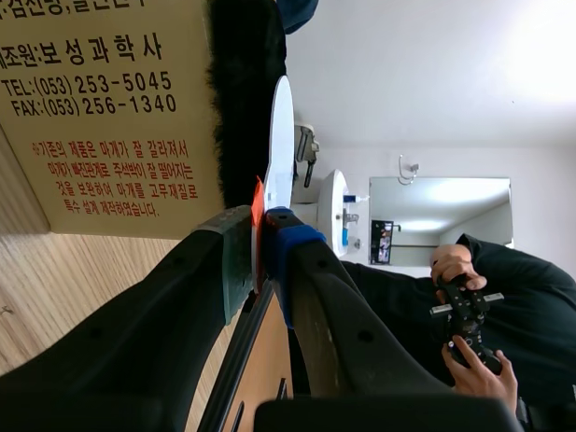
Q1. Quick one: depth of point x=416, y=146?
(A) 4.2 metres (B) 2.5 metres
A1. (B)

Q2. What's the distance to point x=293, y=12 from the camera position?
(A) 0.6 metres (B) 0.9 metres
A2. (A)

Q3. Find the depth of point x=299, y=145.
(A) 2.1 metres (B) 3.3 metres (C) 1.4 metres
A3. (A)

Q4. Say the depth of point x=473, y=94.
(A) 3.7 metres (B) 1.8 metres
A4. (B)

Q5. Range to point x=347, y=231?
(A) 1.3 metres (B) 1.9 metres (C) 2.6 metres
A5. (C)

Q6. Compute the depth of point x=297, y=94 in camera coordinates.
(A) 1.0 metres (B) 1.9 metres
A6. (B)

